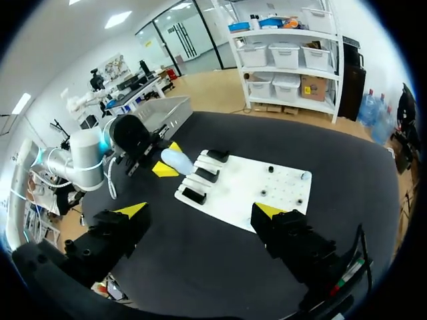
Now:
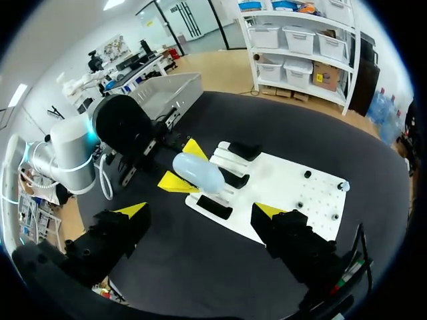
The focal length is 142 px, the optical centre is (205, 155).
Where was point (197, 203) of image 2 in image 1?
[182, 193]
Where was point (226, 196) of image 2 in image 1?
[205, 189]
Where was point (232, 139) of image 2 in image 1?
[212, 148]
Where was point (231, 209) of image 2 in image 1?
[206, 195]
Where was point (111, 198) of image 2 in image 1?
[115, 197]
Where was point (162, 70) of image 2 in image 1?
[160, 91]
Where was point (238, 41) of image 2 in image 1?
[232, 61]
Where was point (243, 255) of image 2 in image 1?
[218, 235]
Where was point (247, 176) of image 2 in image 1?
[218, 172]
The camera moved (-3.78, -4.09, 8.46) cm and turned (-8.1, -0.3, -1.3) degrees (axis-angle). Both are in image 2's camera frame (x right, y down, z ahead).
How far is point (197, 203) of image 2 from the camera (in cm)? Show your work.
Match in image 1: (182, 193)
Lens distortion: small
Without the rotation = (182, 193) rotated by (8.1, 0.3, 1.3) degrees = (183, 172)
Parallax in y = 172 − 203 = -31 px
Pixels from centre = 172 − 155 = 17 px
Depth = (focal length × move down − pixels from centre × move ahead) / parallax = (142 × (-4.09) − 17 × 8.46) / (-31) = (-580.78 − 143.82) / (-31) = -724.6 / (-31) = 23.4 cm
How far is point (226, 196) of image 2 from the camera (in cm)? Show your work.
Match in image 1: (205, 189)
Lens distortion: small
Without the rotation = (205, 189) rotated by (8.1, 0.3, 1.3) degrees = (205, 168)
Parallax in y = 168 − 196 = -28 px
Pixels from centre = 168 − 155 = 13 px
Depth = (focal length × move down − pixels from centre × move ahead) / parallax = (142 × (-4.09) − 13 × 8.46) / (-28) = (-580.78 − 109.98) / (-28) = -690.76 / (-28) = 24.7 cm
